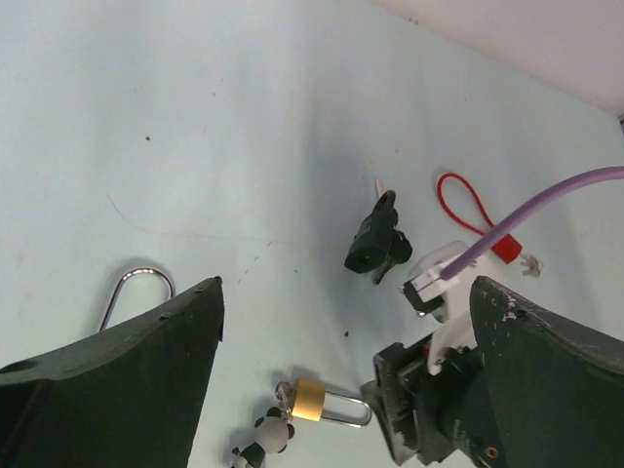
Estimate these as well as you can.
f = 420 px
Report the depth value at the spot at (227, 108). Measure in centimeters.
43.2 cm.
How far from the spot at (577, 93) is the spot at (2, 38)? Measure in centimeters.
87.3 cm.
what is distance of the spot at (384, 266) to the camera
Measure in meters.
0.429 m.
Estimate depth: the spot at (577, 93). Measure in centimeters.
76.5 cm.
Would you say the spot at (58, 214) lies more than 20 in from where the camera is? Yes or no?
No.
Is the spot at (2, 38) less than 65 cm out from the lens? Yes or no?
Yes.
